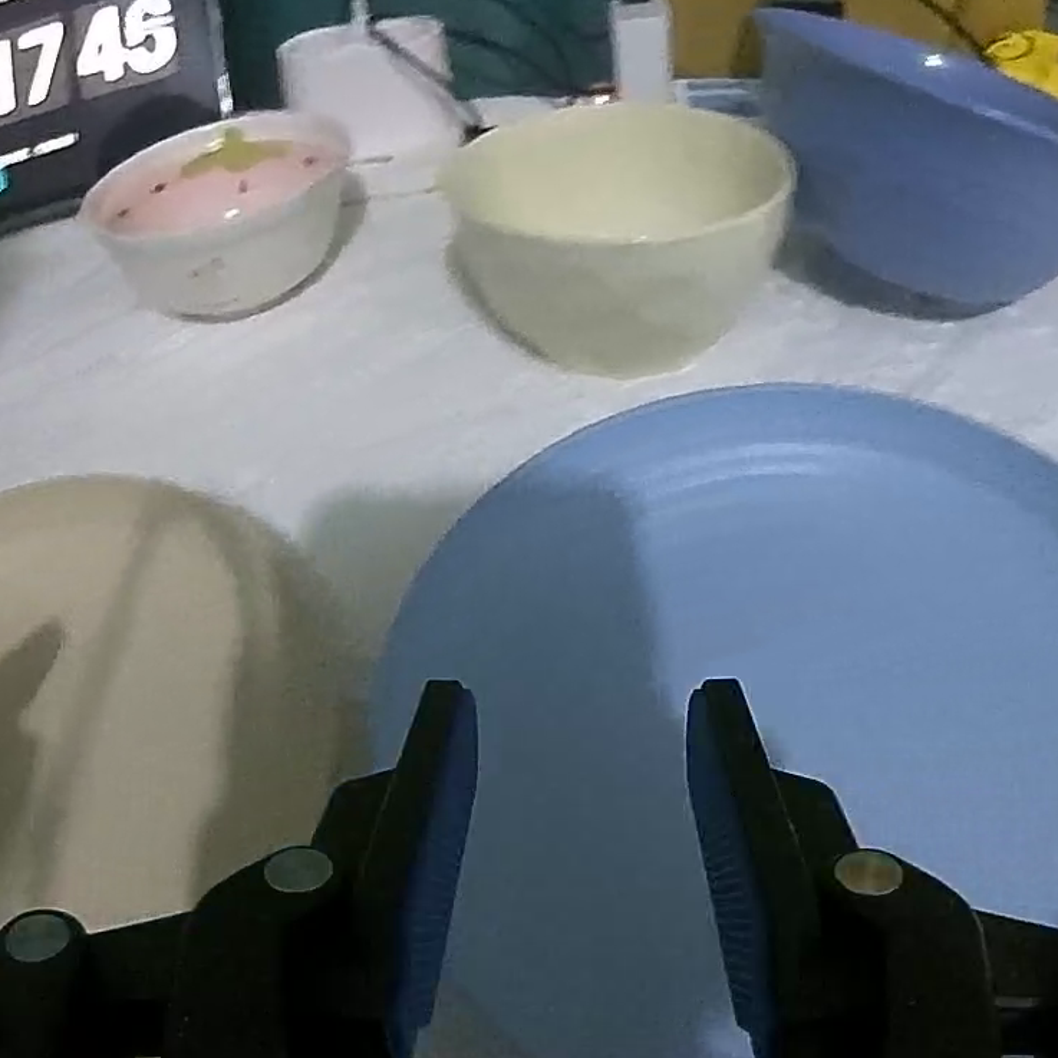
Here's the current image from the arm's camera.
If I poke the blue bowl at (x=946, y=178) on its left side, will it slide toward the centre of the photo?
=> no
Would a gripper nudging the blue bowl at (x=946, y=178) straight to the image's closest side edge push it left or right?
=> right
